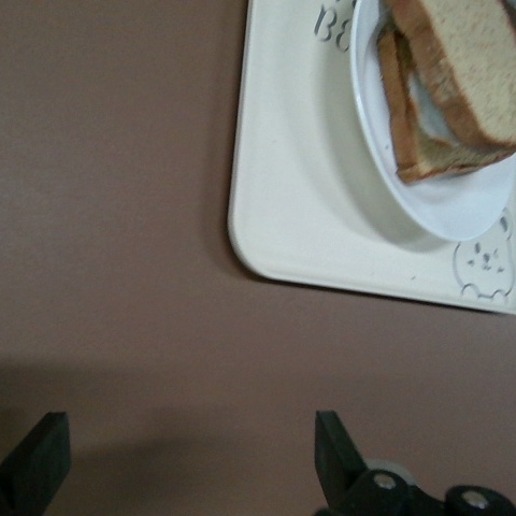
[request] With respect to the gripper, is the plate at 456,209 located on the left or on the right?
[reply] right
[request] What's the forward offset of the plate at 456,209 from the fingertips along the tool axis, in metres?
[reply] 0.217
